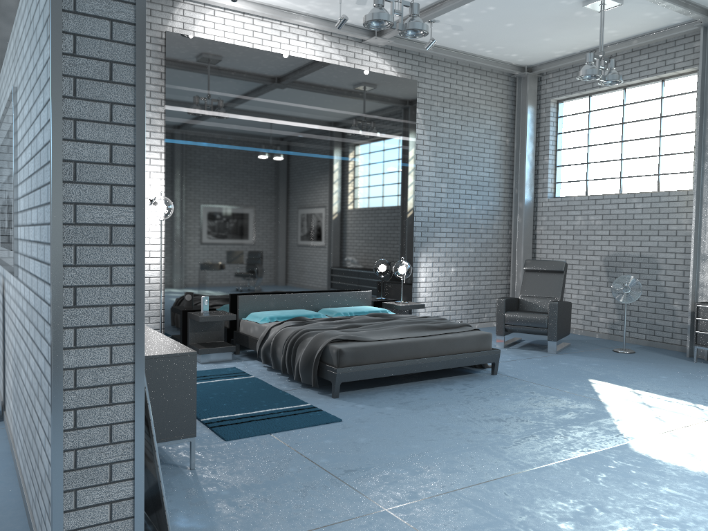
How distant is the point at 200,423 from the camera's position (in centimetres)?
437

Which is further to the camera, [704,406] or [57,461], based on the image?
[704,406]

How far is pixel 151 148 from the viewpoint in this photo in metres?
6.63

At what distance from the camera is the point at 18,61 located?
319cm

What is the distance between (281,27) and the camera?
7383 mm

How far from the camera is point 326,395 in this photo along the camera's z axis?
523 cm

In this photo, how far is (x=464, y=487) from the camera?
3.33 m

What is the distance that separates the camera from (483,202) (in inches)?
367

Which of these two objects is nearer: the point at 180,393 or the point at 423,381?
the point at 180,393

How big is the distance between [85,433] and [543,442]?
3005mm

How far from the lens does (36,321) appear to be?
2.56m

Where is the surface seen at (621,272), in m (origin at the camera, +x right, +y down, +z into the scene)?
(3.64, 0.09, 8.33)

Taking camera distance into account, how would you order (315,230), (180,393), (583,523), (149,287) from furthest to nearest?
(315,230) → (149,287) → (180,393) → (583,523)

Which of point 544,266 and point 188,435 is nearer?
point 188,435

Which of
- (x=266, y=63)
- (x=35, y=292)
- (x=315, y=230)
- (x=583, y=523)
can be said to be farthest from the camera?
(x=315, y=230)

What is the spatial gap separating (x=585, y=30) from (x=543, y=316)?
3636mm

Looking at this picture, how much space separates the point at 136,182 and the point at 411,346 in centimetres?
373

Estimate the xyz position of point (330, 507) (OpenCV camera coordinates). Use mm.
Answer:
(-119, 1205, 3049)

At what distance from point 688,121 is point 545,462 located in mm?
5883

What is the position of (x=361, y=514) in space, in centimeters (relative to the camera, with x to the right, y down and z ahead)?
(4, 121, 299)

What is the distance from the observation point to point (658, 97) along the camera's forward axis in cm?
806

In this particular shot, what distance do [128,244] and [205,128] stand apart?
4.86 meters

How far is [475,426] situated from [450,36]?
5.53 m
